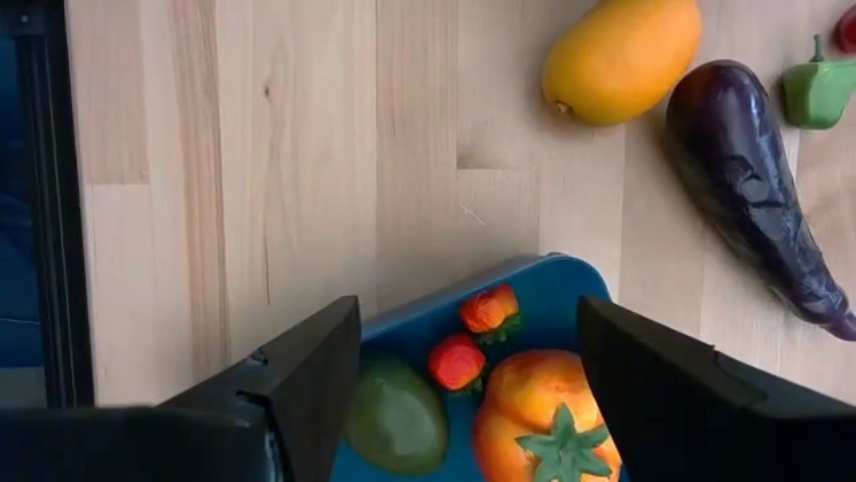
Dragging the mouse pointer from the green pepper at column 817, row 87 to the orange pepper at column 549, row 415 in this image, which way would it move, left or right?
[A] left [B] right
A
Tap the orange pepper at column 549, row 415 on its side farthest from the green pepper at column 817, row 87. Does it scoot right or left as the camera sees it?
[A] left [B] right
B
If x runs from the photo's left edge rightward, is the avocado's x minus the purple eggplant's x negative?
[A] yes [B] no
A
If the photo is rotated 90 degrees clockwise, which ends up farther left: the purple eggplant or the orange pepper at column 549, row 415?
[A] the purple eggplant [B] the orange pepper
B
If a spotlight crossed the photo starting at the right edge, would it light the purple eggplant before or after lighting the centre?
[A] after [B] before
B
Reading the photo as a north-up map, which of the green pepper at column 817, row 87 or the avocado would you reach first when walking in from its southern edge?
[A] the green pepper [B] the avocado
B
